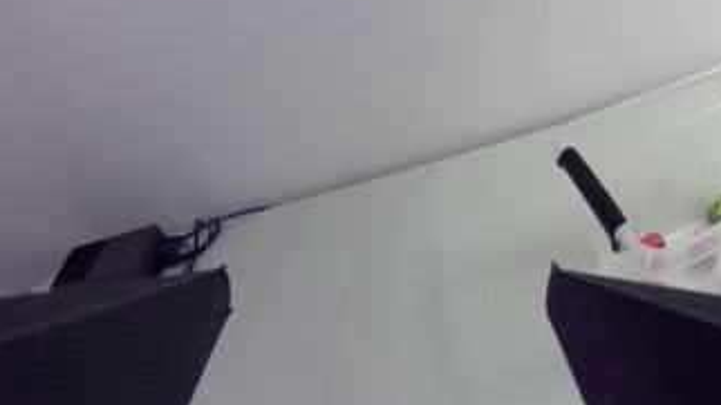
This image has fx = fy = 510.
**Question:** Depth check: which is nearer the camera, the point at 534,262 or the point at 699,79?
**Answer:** The point at 699,79.

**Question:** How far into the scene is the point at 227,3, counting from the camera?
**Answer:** 63.9 cm.

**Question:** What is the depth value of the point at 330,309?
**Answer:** 63.5 cm.

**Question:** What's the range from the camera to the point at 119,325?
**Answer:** 6.8 cm.

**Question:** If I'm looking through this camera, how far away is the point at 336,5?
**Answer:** 63.9 cm.

